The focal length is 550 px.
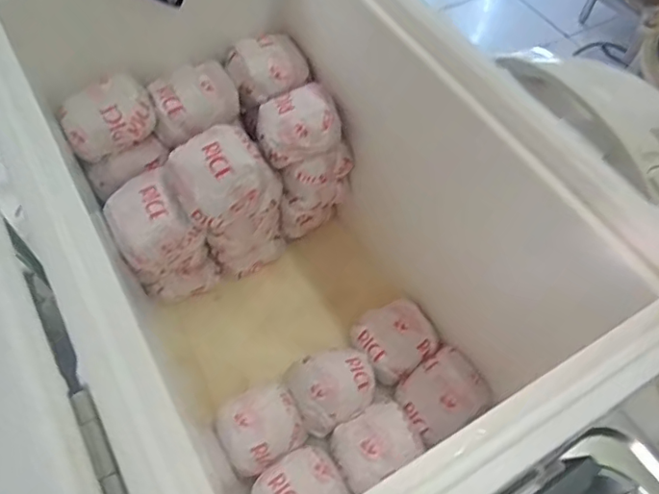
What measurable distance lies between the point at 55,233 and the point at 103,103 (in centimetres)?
22.5

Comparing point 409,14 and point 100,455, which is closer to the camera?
point 100,455

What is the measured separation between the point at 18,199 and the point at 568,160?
0.321 m

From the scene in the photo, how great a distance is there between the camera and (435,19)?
40.2cm

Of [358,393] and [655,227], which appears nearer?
[655,227]

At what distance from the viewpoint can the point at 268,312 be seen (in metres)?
0.614

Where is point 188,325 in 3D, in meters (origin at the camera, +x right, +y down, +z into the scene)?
(-0.152, 0.084, 0.591)

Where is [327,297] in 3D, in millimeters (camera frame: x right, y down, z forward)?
(-2, 56, 611)

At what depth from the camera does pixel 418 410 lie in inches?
20.21

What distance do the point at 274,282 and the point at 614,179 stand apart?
1.298 feet

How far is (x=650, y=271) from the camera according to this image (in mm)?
312

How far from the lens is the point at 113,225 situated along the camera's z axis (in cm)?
48.5

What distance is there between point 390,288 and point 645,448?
271 mm

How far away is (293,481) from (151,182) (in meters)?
0.289

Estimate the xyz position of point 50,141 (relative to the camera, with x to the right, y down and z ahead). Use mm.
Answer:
(-171, -64, 336)

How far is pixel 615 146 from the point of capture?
0.478 meters

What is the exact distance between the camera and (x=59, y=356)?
0.846ft

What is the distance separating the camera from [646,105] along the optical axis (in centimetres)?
51.2

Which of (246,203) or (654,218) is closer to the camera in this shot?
(654,218)

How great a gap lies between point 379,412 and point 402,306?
107 millimetres

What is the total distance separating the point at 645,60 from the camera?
606mm

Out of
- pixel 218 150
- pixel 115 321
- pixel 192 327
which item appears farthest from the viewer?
pixel 192 327

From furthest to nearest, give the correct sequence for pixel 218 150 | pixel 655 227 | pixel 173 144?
1. pixel 173 144
2. pixel 218 150
3. pixel 655 227
